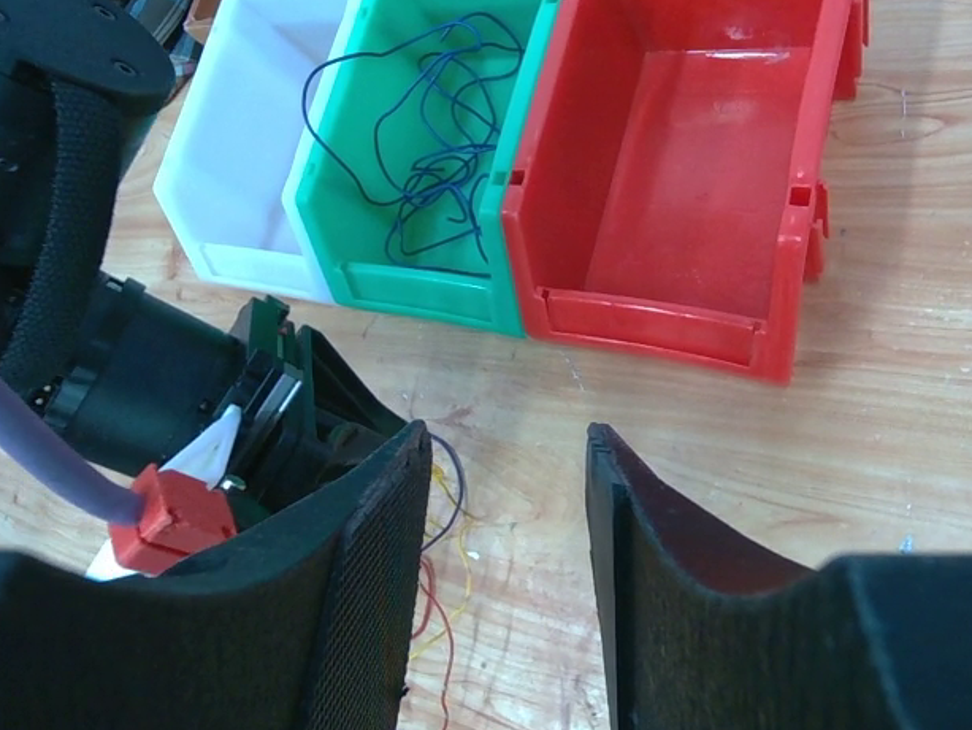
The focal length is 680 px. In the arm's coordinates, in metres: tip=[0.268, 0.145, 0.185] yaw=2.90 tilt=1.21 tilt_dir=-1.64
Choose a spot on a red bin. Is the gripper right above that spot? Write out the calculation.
Red bin: at (668, 202)
Going straight down, the gripper lands at: (691, 503)
Gap right in the image ≈ -0.001 m
Gap up in the image ≈ 0.145 m
Image right, in the arm's axes = (cos(yaw), sin(yaw)) = (cos(2.90), sin(2.90)) = (-0.971, 0.239)
Image up, in the arm's axes = (-sin(yaw), cos(yaw)) = (-0.239, -0.971)
Move = gap right × image right + gap up × image up = -0.001 × (-0.971, 0.239) + 0.145 × (-0.239, -0.971) = (-0.034, -0.141) m
Target = tip + move = (0.268, 0.145) + (-0.034, -0.141) = (0.234, 0.004) m
Distance to move = √((-0.034)² + (-0.141)²) = 0.145 m
Lined up (within 0.02 m)? 0.145 ≥ 0.02, so no
